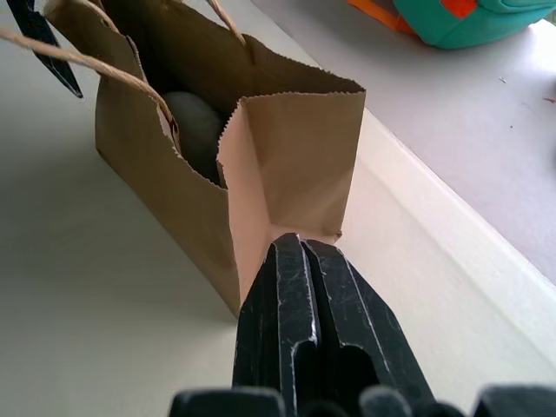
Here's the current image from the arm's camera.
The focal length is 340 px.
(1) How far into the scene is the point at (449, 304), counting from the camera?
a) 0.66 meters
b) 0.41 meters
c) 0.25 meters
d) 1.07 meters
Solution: c)
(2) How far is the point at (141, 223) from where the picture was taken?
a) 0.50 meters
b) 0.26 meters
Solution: b)
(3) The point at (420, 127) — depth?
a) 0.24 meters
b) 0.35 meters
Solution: b)
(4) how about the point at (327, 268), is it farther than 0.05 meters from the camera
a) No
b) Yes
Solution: b)
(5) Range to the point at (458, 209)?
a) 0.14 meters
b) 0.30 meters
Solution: b)
